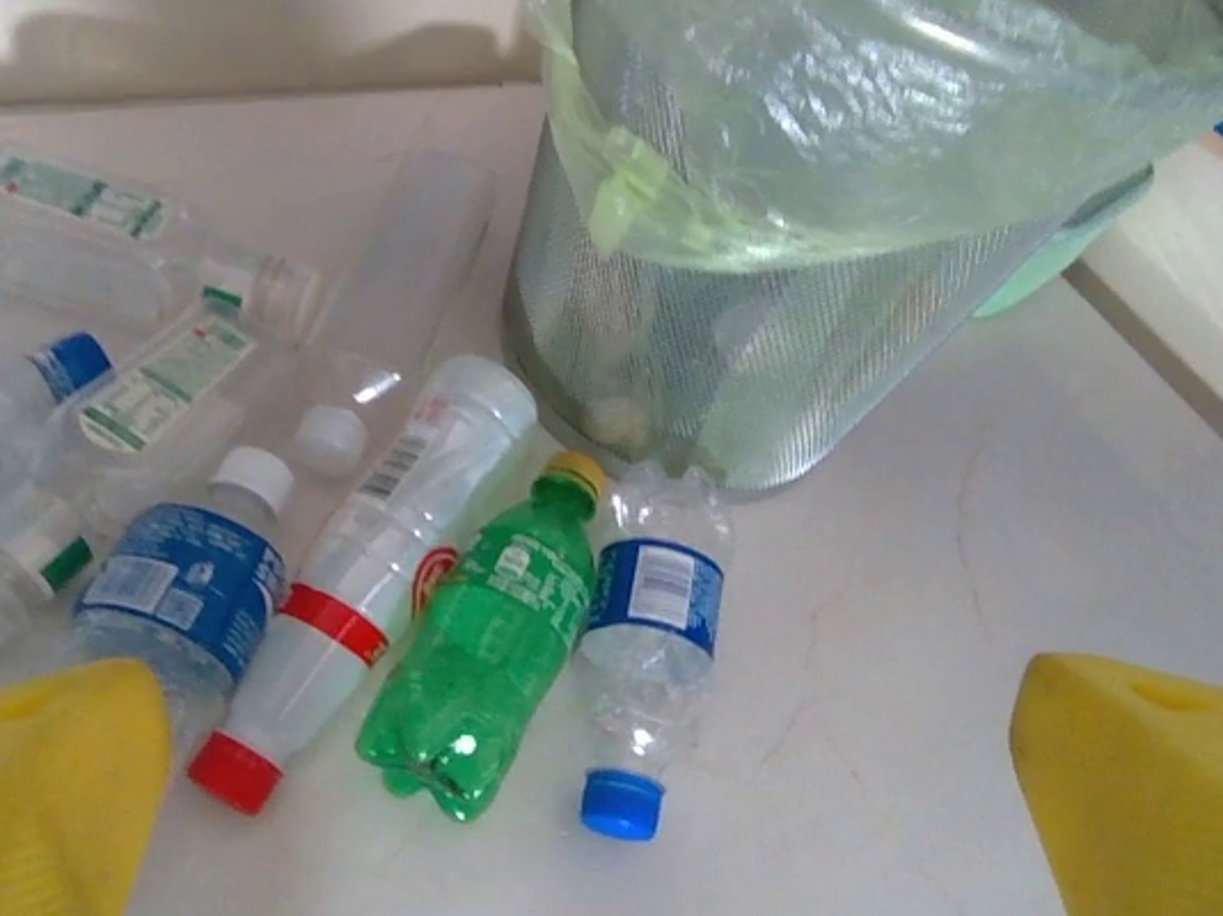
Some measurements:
> True or false: the red cap near [230, 770] is not larger than the green crushed bottle near [447, 720] in real life?
True.
> When sorting by increasing size, is it an error if the green crushed bottle near [447, 720] comes earlier than the red cap near [230, 770]?
Yes.
> Suppose each object is pasted where the other one was. Is the green crushed bottle near [447, 720] now to the left or right of the red cap near [230, 770]?
Left.
> Which way, left or right in the image, would the green crushed bottle near [447, 720] be shoved if the red cap near [230, 770] were pushed straight into it?
Right.
